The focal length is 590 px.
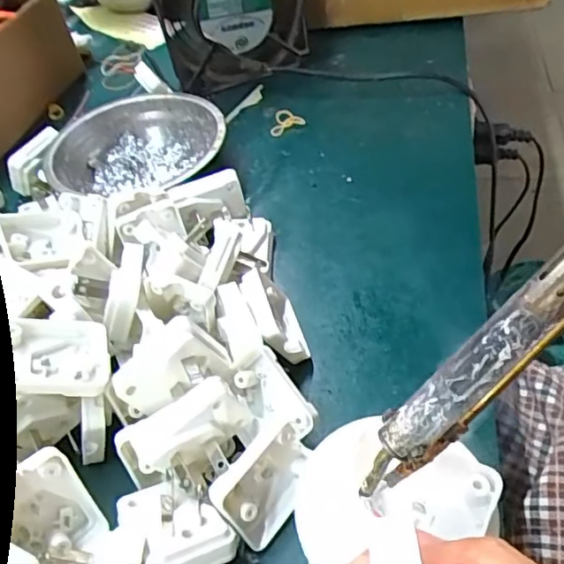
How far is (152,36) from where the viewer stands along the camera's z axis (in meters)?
0.609

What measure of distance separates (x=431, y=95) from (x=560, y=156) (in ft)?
3.974

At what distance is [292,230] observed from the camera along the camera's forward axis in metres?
0.385

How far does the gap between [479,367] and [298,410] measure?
0.411 ft

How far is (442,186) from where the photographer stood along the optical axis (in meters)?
0.393

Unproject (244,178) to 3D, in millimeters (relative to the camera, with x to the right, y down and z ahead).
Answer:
(-27, -75, 425)

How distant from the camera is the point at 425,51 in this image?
511mm

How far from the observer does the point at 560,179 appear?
148.1 cm

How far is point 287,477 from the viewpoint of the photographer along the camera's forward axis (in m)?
0.268

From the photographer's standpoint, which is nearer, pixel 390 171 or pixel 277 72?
pixel 390 171

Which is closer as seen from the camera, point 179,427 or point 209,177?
point 179,427

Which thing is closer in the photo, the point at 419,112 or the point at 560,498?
the point at 560,498

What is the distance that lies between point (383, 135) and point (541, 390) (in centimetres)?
21.7

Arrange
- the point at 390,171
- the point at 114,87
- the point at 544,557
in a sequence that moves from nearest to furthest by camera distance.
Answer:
1. the point at 544,557
2. the point at 390,171
3. the point at 114,87

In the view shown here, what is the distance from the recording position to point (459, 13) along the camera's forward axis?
0.541 m

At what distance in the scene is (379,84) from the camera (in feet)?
1.553

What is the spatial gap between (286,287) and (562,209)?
134.0 cm

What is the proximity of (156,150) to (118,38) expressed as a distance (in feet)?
0.762

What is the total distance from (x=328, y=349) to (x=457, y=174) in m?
0.164

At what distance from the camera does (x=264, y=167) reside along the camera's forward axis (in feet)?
1.422

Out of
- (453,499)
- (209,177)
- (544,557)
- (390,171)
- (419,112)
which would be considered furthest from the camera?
(419,112)

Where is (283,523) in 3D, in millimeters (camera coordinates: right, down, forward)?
(1, 107, 259)

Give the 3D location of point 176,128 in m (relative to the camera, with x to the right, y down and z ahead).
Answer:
(-0.082, -0.120, 0.456)
